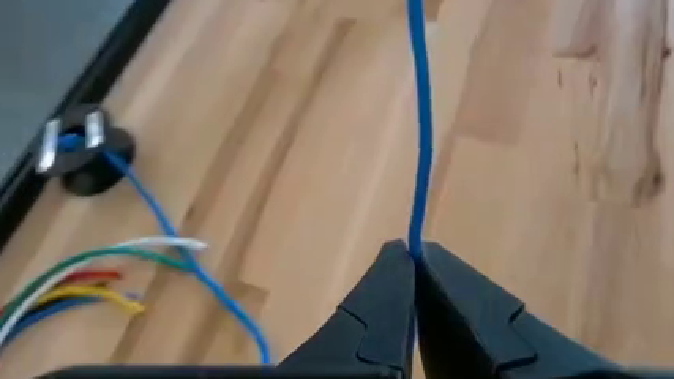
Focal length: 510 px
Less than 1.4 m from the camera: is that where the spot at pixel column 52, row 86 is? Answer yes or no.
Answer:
No
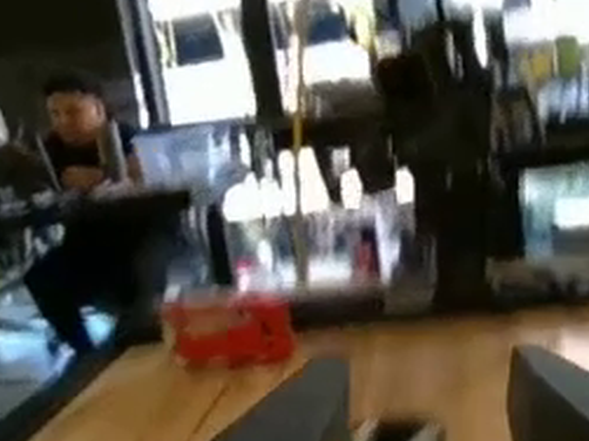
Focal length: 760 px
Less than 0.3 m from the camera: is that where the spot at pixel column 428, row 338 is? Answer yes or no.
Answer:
No
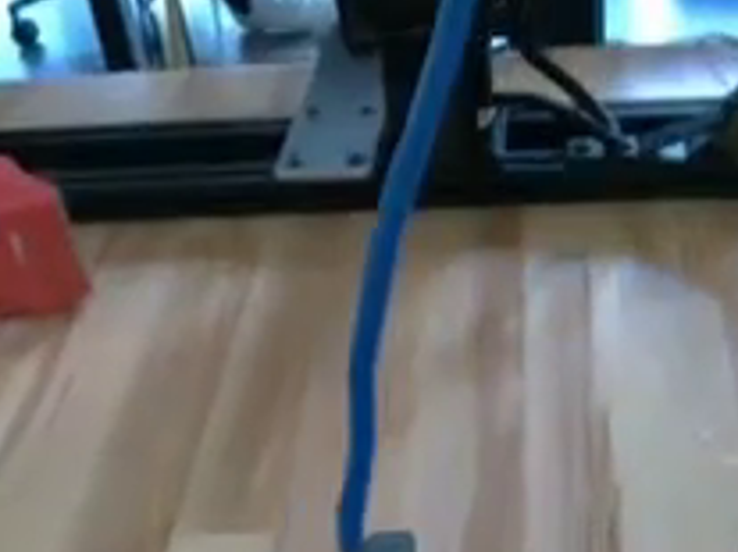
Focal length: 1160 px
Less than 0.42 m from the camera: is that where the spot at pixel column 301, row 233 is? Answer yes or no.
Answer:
No
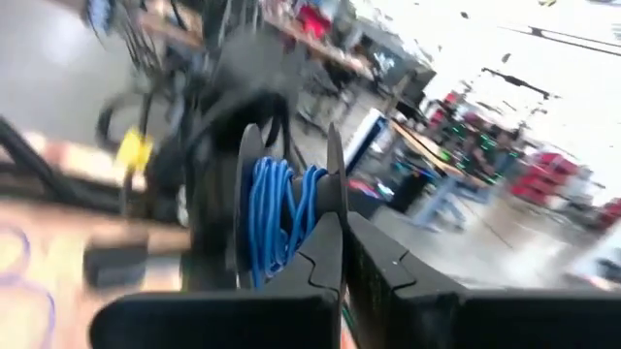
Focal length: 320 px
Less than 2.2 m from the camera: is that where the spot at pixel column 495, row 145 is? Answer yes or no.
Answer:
No
